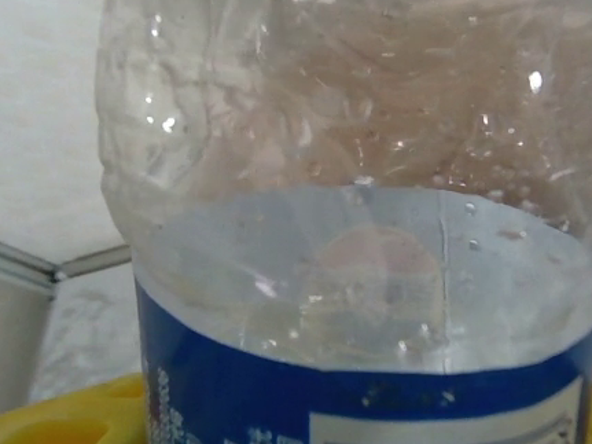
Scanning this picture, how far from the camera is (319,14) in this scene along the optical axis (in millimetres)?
222

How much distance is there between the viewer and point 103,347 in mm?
752

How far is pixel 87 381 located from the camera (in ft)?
2.435

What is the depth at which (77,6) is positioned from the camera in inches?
16.79

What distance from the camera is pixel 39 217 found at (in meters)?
0.771

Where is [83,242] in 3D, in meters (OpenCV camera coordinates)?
(-0.316, 0.029, 0.839)

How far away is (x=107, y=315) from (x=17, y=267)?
209 millimetres

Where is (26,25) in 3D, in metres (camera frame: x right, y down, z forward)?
(-0.218, -0.160, 0.446)

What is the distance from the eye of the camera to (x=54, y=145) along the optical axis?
0.604 m

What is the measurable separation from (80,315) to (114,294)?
0.213 feet

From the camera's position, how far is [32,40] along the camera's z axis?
0.462 meters

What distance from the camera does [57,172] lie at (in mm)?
659

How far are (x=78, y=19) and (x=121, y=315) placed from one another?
43.6 cm

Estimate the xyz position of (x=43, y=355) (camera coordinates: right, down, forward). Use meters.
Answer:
(-0.358, 0.188, 0.813)

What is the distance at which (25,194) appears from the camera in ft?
2.330

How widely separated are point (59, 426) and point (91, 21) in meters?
0.433
